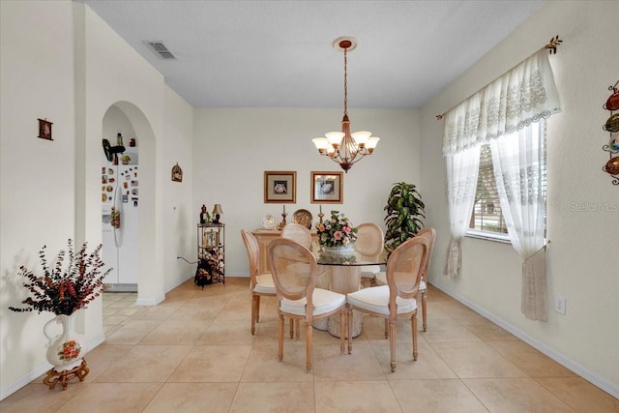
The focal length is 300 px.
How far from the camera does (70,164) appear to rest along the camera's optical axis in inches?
93.3

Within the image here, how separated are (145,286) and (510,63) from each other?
4616 mm

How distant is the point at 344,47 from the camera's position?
301 cm

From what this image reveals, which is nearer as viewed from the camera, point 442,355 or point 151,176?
point 442,355

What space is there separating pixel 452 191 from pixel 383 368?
2.51 meters

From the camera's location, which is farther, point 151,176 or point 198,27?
point 151,176

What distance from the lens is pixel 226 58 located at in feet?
10.8

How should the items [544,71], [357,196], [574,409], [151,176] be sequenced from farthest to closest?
1. [357,196]
2. [151,176]
3. [544,71]
4. [574,409]

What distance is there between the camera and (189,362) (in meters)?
2.34

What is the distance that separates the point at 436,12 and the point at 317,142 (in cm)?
150

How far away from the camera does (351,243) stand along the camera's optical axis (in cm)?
284

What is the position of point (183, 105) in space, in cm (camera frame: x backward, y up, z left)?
(-461, 157, 197)

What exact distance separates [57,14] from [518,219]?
4085 mm

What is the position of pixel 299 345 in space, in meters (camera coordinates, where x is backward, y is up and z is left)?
(-2.61, -1.23, 0.09)

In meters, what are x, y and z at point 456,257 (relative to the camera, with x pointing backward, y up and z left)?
(-3.71, -0.64, -1.84)

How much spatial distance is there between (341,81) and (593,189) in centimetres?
283

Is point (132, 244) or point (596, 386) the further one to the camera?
point (132, 244)

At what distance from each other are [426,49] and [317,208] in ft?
9.14

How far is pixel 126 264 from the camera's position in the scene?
4.04m

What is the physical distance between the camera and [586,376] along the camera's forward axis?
2.08 m

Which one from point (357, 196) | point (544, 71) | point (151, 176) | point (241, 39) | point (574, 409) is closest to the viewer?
point (574, 409)

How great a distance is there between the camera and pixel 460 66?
3471 millimetres

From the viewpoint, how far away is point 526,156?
255cm
